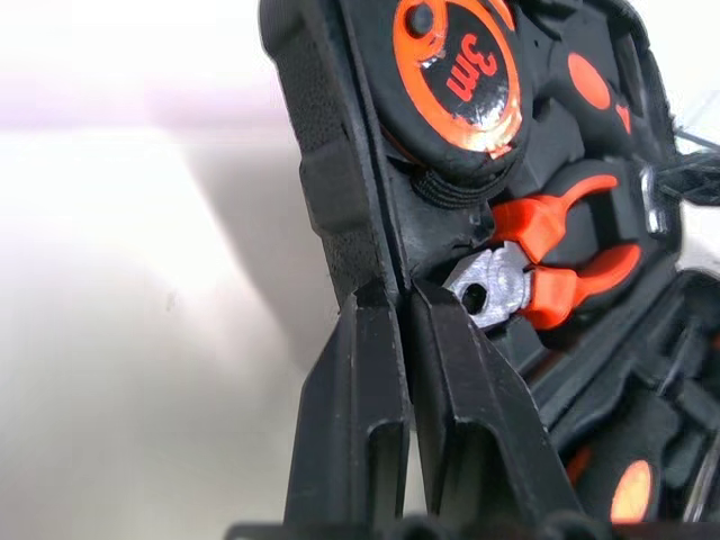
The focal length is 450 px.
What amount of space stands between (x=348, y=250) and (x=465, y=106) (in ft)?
0.141

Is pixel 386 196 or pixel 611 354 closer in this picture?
pixel 386 196

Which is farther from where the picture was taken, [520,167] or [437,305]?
[520,167]

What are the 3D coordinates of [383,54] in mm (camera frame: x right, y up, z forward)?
(5, 45, 93)

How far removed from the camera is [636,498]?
12.1cm

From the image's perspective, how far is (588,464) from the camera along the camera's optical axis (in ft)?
0.400

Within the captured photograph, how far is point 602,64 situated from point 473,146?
0.116 metres

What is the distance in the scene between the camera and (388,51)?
0.308ft

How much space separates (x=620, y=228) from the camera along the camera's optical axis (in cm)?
16.8

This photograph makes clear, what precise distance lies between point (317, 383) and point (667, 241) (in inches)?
6.77

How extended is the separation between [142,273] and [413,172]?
0.339 ft

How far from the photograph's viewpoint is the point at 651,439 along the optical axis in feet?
0.443

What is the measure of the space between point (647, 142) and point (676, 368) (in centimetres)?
9.3

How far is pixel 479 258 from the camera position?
114mm

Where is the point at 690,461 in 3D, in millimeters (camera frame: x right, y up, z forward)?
(104, -61, 140)

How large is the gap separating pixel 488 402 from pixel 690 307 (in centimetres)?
14.9

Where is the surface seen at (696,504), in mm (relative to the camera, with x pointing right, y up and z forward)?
(100, -70, 131)

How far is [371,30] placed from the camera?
0.304 ft

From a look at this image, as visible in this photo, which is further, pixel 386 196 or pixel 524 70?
pixel 524 70

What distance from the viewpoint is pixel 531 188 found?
133mm

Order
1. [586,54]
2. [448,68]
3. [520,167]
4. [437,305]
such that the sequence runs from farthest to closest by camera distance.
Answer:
[586,54] > [520,167] > [448,68] > [437,305]

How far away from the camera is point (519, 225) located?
12.3cm

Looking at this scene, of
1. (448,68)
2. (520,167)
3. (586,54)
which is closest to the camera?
(448,68)
